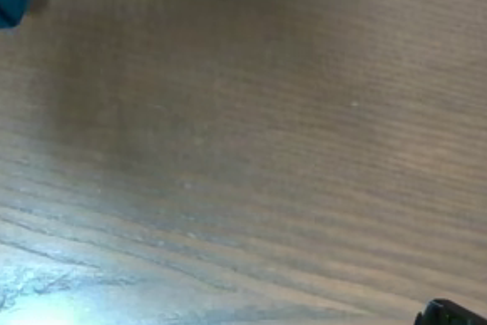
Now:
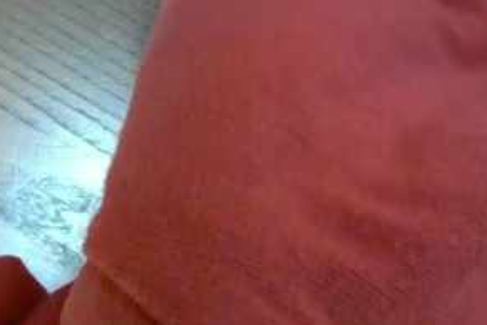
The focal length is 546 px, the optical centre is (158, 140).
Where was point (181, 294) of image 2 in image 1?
moved
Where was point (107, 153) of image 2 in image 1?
[12, 243]
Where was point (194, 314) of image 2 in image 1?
moved
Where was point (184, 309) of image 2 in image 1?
moved
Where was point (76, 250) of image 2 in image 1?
out of view
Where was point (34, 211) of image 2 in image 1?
out of view
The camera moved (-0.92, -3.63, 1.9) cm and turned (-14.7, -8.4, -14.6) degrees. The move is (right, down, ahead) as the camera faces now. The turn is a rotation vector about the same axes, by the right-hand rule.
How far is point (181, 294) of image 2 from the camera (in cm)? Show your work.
Same point in image 1: it moved, so can't triangulate
Depth by eye ≈ 8.1 cm
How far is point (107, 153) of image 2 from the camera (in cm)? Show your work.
Same point in image 1: (12, 243)
Lens distortion: small
With the camera's turn undone = (12, 243) rotated by (14.7, 8.4, 14.6) degrees = (93, 73)
Shift in y = 73 - 153 = -80 px
Pixels from centre = 73 - 140 = -67 px
Depth = (focal length * move down - pixels from centre * move ahead) / shift = (546 * (-3.63) - (-67) * 1.9) / (-80) = (-1981.98 - (-127.3)) / (-80) = -1854.68 / (-80) = 23.2 cm
